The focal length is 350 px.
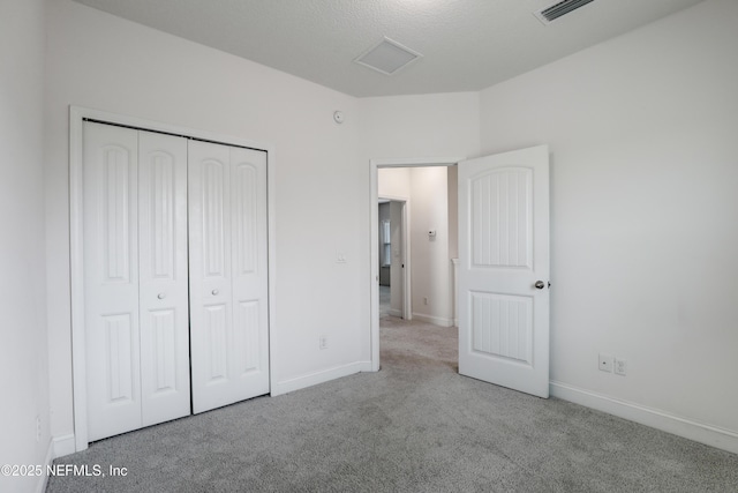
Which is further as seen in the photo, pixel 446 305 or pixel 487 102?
pixel 446 305

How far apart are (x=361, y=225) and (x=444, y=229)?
2.22 m

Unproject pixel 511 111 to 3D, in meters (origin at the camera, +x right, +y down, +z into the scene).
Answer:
(1.27, -1.20, 3.12)

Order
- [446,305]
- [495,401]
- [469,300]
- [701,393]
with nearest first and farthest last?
1. [701,393]
2. [495,401]
3. [469,300]
4. [446,305]

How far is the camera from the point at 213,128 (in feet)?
8.58

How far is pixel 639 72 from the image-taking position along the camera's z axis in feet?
7.89

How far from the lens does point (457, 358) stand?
3.79m

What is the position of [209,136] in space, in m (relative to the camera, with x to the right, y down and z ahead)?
(-1.17, -0.81, 2.57)

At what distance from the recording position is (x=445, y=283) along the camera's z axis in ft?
17.5

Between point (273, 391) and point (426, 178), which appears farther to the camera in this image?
point (426, 178)

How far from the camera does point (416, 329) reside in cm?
511

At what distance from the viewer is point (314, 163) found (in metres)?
3.16

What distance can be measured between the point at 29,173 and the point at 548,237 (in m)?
3.25

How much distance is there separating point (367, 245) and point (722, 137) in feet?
8.51

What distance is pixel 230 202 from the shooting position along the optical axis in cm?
268

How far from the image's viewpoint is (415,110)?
340 cm

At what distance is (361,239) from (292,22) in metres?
1.87

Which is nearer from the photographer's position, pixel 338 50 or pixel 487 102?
pixel 338 50

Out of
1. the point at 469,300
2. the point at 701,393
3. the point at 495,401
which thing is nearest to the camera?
the point at 701,393

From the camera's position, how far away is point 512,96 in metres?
3.10

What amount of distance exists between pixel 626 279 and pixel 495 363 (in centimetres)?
122

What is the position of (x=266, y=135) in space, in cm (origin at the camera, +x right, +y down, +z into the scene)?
(-84, -91, 288)

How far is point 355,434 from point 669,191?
257 centimetres
